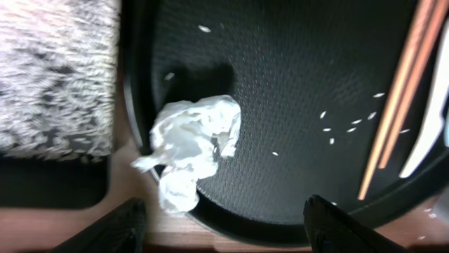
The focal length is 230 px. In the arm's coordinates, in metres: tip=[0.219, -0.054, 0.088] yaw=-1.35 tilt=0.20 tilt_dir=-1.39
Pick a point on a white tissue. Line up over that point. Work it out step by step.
White tissue: at (191, 122)
Going straight down, the gripper lands at: (204, 133)
Gap right in the picture ≈ -0.008 m
Gap up in the picture ≈ 0.008 m
Picture right, in the arm's axes = (cos(yaw), sin(yaw)) = (cos(-1.35), sin(-1.35)) = (0.219, -0.976)
Picture up, in the arm's axes = (-sin(yaw), cos(yaw)) = (0.976, 0.219)
Move = gap right · picture right + gap up · picture up = -0.008 · (0.219, -0.976) + 0.008 · (0.976, 0.219) = (0.006, 0.010) m
New position = tip + move = (0.219, -0.054) + (0.006, 0.010) = (0.225, -0.044) m
Distance to move = √(0.006² + 0.010²) = 0.012 m
Lined up to begin with (within 0.02 m)? 0.012 < 0.02, so yes
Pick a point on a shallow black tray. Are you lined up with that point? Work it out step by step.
Shallow black tray: at (299, 56)
Going straight down, the gripper lands at: (204, 133)
Gap right in the picture ≈ 0.078 m
Gap up in the picture ≈ 0.044 m
Picture right, in the arm's axes = (cos(yaw), sin(yaw)) = (cos(-1.35), sin(-1.35)) = (0.219, -0.976)
Picture up, in the arm's axes = (-sin(yaw), cos(yaw)) = (0.976, 0.219)
Move = gap right · picture right + gap up · picture up = 0.078 · (0.219, -0.976) + 0.044 · (0.976, 0.219) = (0.060, -0.066) m
New position = tip + move = (0.219, -0.054) + (0.060, -0.066) = (0.279, -0.120) m
Distance to move = √(0.060² + (-0.066)²) = 0.089 m
Lined up (within 0.02 m)? 0.089 ≥ 0.02, so no
